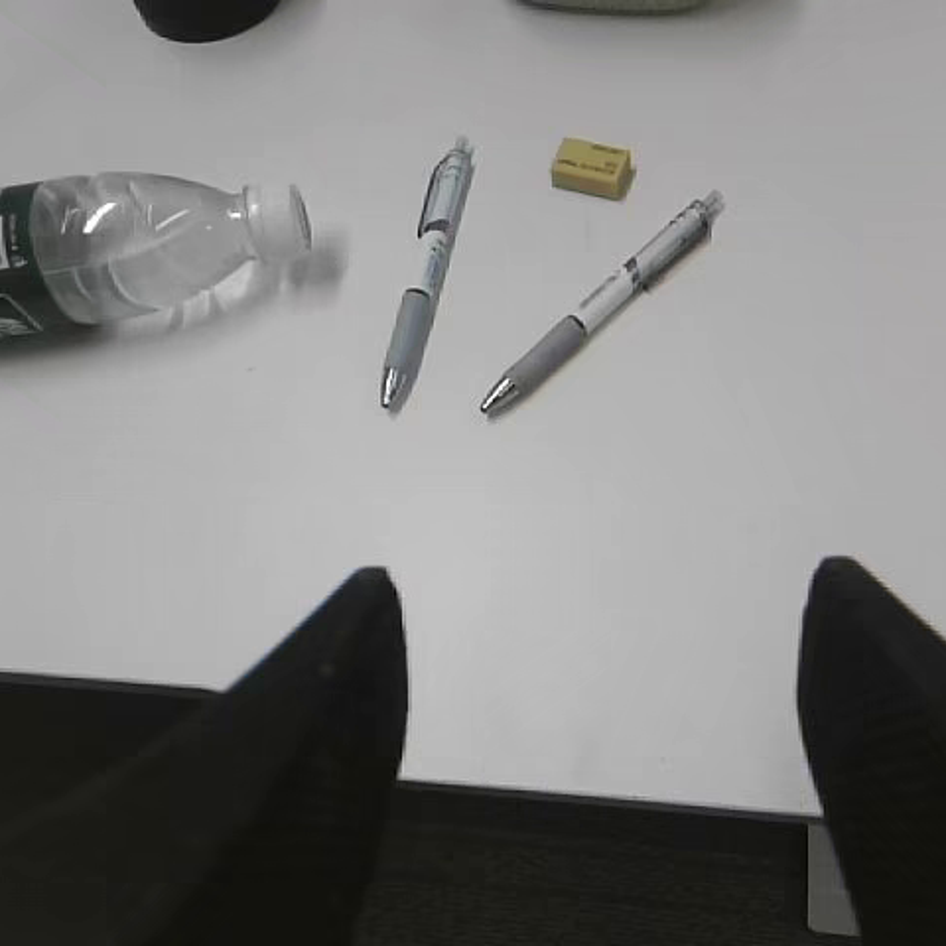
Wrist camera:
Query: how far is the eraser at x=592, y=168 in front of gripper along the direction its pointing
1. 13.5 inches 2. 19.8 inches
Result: 1
